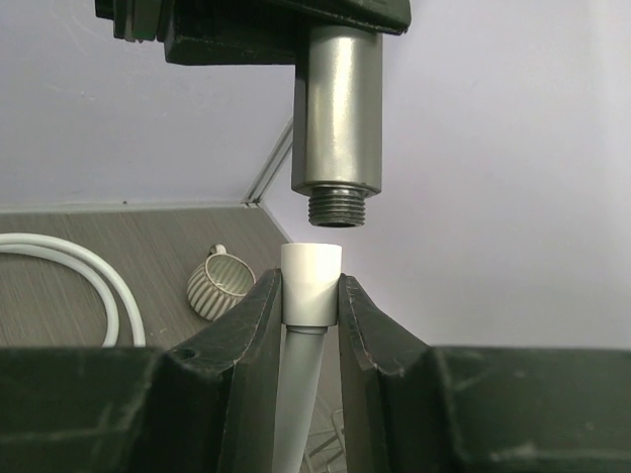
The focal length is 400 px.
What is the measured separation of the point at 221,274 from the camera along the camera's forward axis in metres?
0.638

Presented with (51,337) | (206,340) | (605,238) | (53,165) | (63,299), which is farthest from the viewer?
(53,165)

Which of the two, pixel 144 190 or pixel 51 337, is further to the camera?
pixel 144 190

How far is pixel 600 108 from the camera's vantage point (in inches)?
21.77

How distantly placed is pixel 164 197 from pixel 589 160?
75.5 centimetres

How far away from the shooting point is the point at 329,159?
0.131m

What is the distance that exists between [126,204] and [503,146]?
0.662m

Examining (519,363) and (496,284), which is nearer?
(519,363)

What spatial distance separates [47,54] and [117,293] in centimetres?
32.9

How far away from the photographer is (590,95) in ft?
1.835

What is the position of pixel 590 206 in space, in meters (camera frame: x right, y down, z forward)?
(0.403, -0.044, 0.574)

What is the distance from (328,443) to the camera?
1.848ft

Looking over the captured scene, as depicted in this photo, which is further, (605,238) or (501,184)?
(501,184)

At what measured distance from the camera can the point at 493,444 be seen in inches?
1.14

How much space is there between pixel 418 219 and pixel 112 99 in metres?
0.556

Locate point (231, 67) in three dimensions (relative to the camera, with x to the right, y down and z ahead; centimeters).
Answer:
(-14.8, -29.6, 68.9)

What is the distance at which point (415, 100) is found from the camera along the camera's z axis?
2.403ft

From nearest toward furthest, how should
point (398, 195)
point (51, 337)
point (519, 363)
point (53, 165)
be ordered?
point (519, 363) < point (51, 337) < point (53, 165) < point (398, 195)

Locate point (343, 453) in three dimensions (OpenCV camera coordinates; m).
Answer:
(0.040, 0.316, 0.572)

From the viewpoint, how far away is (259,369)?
0.084m

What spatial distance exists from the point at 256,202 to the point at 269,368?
35.56 inches

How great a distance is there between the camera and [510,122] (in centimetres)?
63.2

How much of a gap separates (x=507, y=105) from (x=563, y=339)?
14.97 inches
